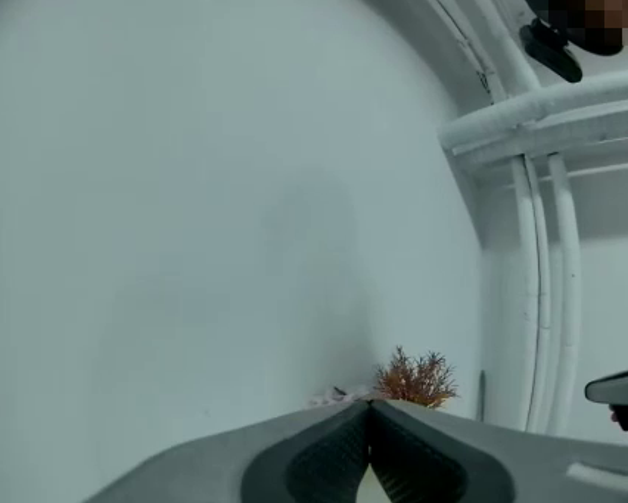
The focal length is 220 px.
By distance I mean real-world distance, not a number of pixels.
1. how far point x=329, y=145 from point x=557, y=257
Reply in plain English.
A straight line from point x=329, y=145 to point x=557, y=257 would be 1.123 m long.
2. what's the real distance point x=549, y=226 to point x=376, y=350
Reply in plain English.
A straight line from point x=549, y=226 to point x=376, y=350 would be 1.092 m long.
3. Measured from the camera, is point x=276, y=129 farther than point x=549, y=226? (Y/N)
N.
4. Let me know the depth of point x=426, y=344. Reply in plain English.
From the viewpoint of this photo, point x=426, y=344 is 0.674 m away.
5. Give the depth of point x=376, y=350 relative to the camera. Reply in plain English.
The camera depth at point x=376, y=350 is 0.551 m.
